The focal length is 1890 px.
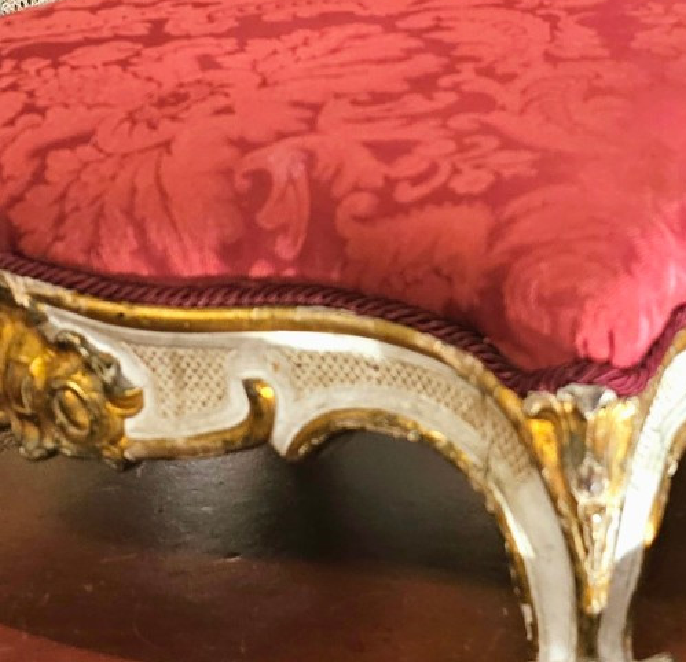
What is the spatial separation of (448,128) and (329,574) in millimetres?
404

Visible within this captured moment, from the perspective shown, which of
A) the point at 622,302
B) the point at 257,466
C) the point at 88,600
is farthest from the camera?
the point at 257,466

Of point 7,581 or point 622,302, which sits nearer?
point 622,302

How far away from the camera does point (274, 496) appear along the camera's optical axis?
1.43 meters

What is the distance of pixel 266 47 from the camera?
3.71ft

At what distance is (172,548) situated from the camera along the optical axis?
4.37 ft

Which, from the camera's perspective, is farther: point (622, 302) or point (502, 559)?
point (502, 559)

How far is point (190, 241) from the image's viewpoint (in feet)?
3.25

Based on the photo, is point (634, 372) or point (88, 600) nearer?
point (634, 372)

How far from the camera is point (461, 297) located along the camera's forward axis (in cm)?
90

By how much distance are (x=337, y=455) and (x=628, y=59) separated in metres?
0.54

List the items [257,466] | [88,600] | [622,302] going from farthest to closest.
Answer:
[257,466] > [88,600] > [622,302]

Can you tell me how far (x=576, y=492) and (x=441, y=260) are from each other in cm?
13

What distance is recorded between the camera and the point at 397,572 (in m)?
1.27

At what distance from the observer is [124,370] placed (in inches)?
40.7

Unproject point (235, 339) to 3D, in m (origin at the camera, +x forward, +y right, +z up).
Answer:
(1.00, -0.06, 0.00)

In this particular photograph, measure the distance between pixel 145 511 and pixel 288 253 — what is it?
49 cm

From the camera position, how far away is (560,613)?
919mm

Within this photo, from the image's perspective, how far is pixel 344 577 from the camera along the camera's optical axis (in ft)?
4.15

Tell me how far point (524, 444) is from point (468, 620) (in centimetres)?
33

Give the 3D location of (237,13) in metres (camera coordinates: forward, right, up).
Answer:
(1.21, -0.07, 0.20)

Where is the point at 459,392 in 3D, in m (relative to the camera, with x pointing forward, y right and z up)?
(0.93, 0.06, -0.03)

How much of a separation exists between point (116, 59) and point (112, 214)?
0.16 m
